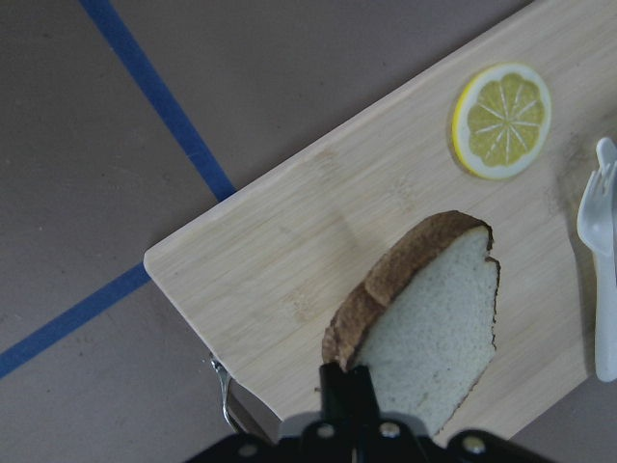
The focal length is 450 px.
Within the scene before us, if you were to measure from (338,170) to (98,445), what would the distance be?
18.6 cm

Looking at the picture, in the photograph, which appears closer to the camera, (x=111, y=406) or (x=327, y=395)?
(x=327, y=395)

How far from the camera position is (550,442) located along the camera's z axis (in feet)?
1.094

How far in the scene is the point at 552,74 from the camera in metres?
0.234

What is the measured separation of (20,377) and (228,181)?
0.133m

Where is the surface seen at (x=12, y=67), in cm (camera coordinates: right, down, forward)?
(-11.9, -6.4, 17.4)

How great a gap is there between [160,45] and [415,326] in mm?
153

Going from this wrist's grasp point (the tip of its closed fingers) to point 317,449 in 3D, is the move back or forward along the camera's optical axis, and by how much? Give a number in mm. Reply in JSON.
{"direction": "back", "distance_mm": 54}

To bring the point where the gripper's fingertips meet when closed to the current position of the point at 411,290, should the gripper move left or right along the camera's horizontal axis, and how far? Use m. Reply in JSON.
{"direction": "right", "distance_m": 0.022}

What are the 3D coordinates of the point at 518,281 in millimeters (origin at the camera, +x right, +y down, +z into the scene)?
(121, 31, 264)

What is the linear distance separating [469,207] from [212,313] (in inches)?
5.66

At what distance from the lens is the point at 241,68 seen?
19.9cm

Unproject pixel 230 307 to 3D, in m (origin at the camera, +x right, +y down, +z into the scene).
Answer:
(-0.040, 0.038, 0.213)

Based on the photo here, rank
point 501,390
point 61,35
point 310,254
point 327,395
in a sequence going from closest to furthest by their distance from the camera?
1. point 327,395
2. point 61,35
3. point 310,254
4. point 501,390

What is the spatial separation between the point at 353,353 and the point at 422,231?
50mm

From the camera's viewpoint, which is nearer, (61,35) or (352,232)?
(61,35)

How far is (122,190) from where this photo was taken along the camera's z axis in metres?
0.199

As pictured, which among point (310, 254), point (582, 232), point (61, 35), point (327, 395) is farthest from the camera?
point (582, 232)

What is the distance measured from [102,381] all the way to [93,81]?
0.141 m

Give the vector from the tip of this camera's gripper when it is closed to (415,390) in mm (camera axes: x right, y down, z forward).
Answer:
(27, 0, 5)

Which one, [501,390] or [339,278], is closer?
[339,278]

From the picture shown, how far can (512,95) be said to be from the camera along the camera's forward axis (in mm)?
225

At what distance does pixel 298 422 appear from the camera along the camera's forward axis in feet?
0.769

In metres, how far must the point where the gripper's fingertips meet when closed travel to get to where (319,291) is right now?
0.071

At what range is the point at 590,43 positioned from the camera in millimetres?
236

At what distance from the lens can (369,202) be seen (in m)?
0.221

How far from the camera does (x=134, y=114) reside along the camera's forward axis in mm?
192
